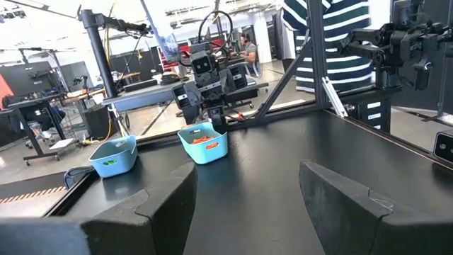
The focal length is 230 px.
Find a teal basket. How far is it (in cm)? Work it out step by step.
Location: (207, 151)
Edges: (185, 150), (225, 134)
Size in the image = √((225 − 185)² + (150 − 134)²) = 43 px
Actual size ≈ 10.3 cm
Depth = focal length × actual size / size in the image = 230 × 10.3 / 43 = 55.1 cm
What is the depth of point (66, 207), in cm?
48.9
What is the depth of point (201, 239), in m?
0.328
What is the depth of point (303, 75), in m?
0.793
